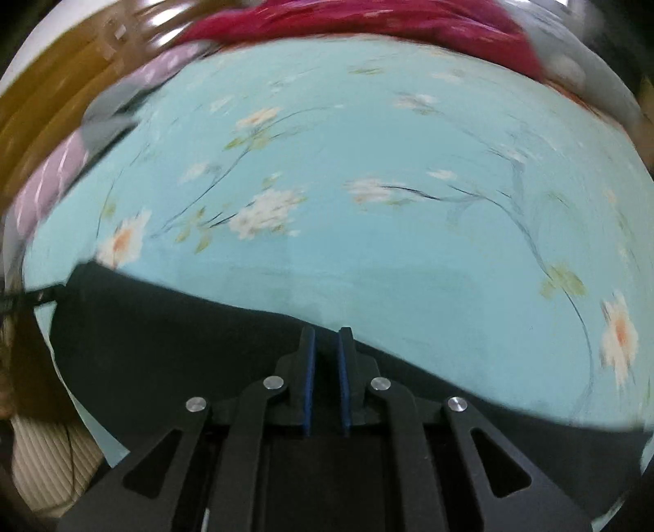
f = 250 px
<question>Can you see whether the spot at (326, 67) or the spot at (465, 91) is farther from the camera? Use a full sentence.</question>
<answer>Seen from the camera, of the spot at (326, 67) and the spot at (465, 91) the further one is the spot at (326, 67).</answer>
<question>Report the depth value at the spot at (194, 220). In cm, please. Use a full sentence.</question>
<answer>Measured from the camera, the spot at (194, 220) is 23.3 cm away.</answer>
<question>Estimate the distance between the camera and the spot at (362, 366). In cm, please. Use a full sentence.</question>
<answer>The z-distance from the camera to the spot at (362, 366) is 9.1 cm.</answer>
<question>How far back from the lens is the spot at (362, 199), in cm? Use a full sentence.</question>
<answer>From the viewpoint of this photo, the spot at (362, 199) is 21.6 cm away.</answer>
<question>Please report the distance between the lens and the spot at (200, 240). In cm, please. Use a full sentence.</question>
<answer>From the viewpoint of this photo, the spot at (200, 240) is 21.9 cm away.</answer>
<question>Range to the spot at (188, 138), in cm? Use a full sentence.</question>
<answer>The image puts the spot at (188, 138) at a depth of 32.2 cm.</answer>
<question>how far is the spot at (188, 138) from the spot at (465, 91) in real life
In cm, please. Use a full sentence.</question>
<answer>A string stretched from the spot at (465, 91) to the spot at (188, 138) would measure 47.8 cm.</answer>
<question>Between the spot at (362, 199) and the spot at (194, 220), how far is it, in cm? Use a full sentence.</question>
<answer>In the real scene, the spot at (194, 220) and the spot at (362, 199) are separated by 16.9 cm, point to point.</answer>
